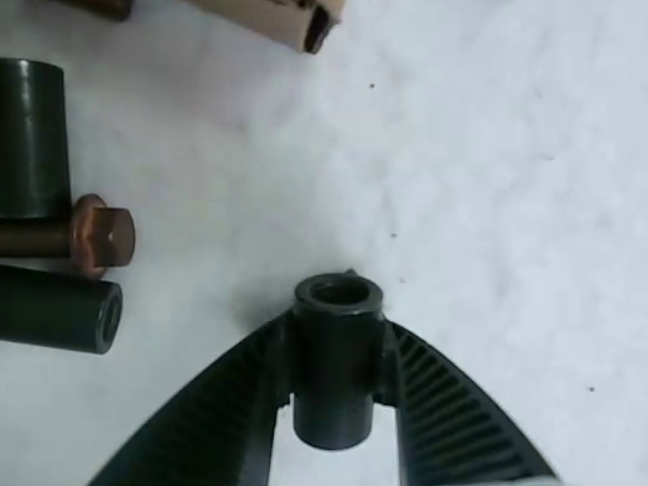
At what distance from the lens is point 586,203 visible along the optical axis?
0.492ft

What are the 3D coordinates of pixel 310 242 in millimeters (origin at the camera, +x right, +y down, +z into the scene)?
(-4, 0, 149)

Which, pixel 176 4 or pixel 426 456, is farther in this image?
pixel 176 4

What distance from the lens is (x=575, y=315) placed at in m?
0.15

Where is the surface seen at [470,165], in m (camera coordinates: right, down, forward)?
(0.039, -0.021, 0.147)

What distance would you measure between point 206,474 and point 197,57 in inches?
3.92

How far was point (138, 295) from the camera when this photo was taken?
149mm

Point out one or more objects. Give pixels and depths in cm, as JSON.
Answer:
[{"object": "sleeve", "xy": [337, 379], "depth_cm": 12.2}]

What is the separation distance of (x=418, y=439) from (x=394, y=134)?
0.270 feet

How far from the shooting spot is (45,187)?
0.13 meters

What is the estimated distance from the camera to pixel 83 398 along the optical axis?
152mm

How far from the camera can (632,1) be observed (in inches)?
5.71

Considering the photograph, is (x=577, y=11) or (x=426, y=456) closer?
(x=426, y=456)

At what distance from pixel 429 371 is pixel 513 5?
0.315 feet

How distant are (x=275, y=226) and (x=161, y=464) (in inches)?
2.89

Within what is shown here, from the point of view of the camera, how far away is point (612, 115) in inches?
5.81

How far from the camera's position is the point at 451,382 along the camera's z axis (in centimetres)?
10.6

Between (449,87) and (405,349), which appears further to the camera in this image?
(449,87)
